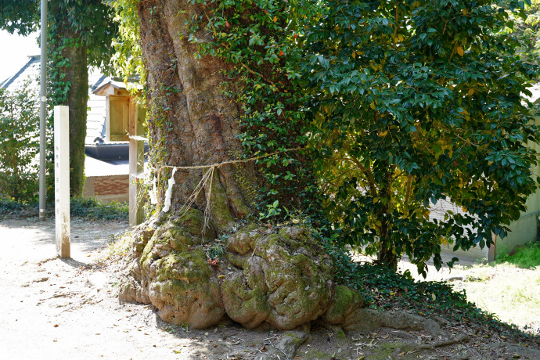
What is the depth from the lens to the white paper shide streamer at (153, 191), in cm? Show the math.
Edges: (153, 177), (155, 204)
Actual size across the view ≈ 35.5 cm
Size in the image = √((155 − 153)² + (204 − 177)²) = 27 px
Focal length ≈ 480 px
Distance = focal length × actual size / size in the image = 480 × 35.5 / 27 = 631.1 cm
